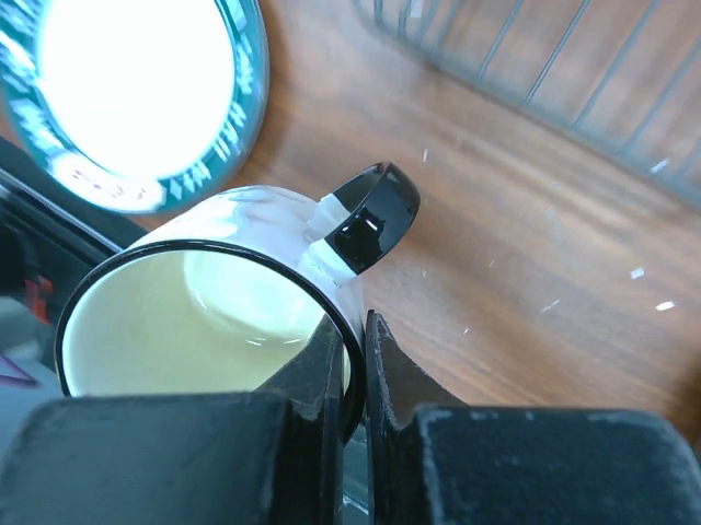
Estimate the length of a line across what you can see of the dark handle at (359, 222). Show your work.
True size ≈ 2.8 cm
Endpoints: (333, 249), (406, 176)
Size in the image = sqrt((406 - 333)^2 + (249 - 176)^2) = 103 px
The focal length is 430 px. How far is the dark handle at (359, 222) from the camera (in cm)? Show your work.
Distance = focal length * true size / size in the image = 430 * 2.8 / 103 = 11.7 cm
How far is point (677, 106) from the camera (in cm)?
24.3
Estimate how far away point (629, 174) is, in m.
0.26
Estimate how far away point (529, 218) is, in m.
0.27
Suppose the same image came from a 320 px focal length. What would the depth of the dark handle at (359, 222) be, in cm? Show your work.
Distance = focal length * true size / size in the image = 320 * 2.8 / 103 = 8.7 cm
